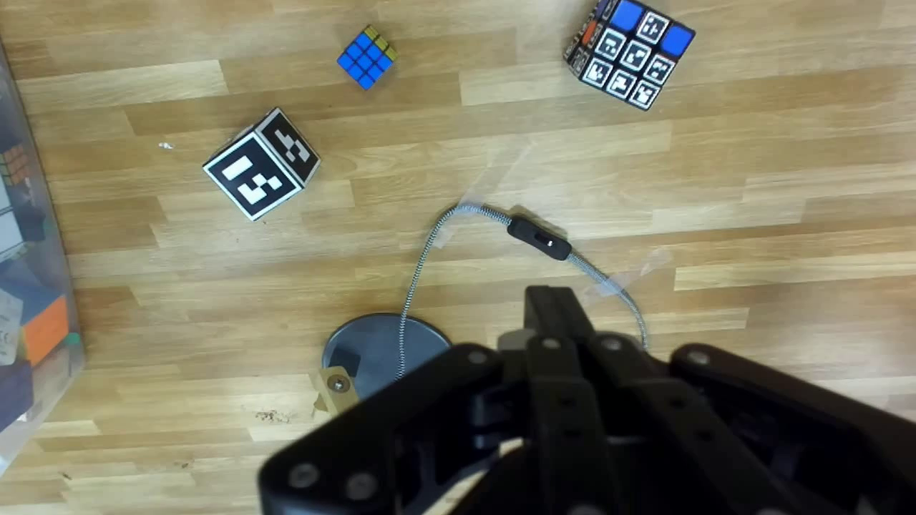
Query: Which direction, right or left in the image, do you nudge the black inline switch to move it nearer the small cube near (366, 57)?
[a] left
[b] right
Result: [a]
Query: Suppose this picture is shown in a mirrored, selfie-style preview. Does the large tag cube near (262, 164) appear on the right or left side of the black inline switch?
[a] left
[b] right
Result: [b]
Query: Turn this photo 90° to the right: does the large tag cube near (262, 164) end up above or below the bigger patterned cube near (630, 53)?
[a] below
[b] above
Result: [b]
Query: Suppose the image is mirrored top-to-bottom; is the black inline switch then positioned lower in it than the bigger patterned cube near (630, 53)?
[a] yes
[b] no
Result: [b]
Query: If the arm carries something sideways from the small cube near (366, 57) to the bigger patterned cube near (630, 53), which direction does it move across the picture, left or right?
[a] left
[b] right
Result: [b]
